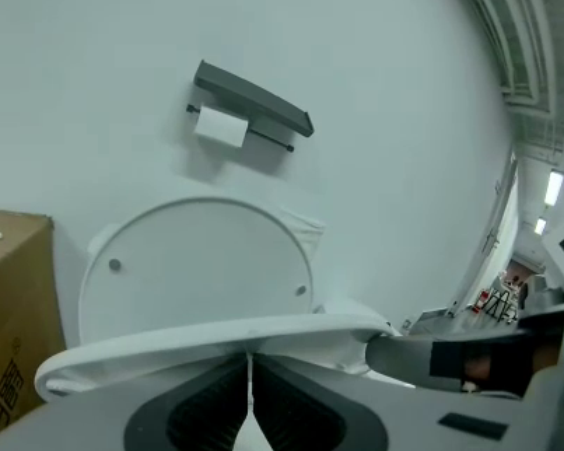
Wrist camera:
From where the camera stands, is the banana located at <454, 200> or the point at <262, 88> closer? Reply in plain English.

No banana in view, so I can't say.

